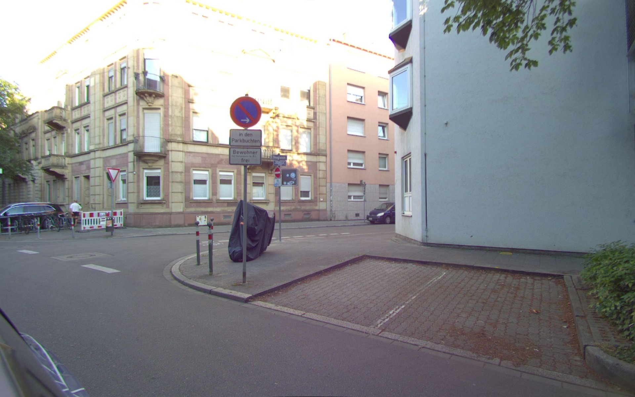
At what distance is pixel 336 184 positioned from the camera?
87.4 feet

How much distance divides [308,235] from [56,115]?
74.0 ft

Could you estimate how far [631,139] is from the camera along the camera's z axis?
737 cm

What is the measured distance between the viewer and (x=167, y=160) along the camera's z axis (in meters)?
19.9

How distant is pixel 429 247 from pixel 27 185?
3726 centimetres

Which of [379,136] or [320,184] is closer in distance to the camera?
[320,184]

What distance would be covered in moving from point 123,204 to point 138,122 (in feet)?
16.7

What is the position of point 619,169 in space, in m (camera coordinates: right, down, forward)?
(6.97, -0.61, 7.49)

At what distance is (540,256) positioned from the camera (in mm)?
8075

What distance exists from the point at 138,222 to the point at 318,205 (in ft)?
40.8

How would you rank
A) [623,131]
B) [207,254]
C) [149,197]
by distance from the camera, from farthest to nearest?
[149,197]
[207,254]
[623,131]

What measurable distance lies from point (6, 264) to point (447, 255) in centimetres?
1123

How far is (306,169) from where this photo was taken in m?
25.3

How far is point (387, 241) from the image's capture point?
12.0 m

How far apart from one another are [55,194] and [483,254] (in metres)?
32.6

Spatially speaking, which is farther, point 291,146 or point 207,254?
point 291,146

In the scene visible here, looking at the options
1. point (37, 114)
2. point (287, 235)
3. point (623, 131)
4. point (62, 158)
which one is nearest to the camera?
point (623, 131)

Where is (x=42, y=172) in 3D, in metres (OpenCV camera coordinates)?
(-23.83, -2.17, 29.16)

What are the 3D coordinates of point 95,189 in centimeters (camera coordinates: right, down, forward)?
(-1511, -53, 2292)

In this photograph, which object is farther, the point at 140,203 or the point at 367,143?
the point at 367,143

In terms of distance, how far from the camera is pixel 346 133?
1076 inches

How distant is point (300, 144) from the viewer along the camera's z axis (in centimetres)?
2510

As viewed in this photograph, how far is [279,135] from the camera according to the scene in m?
24.1
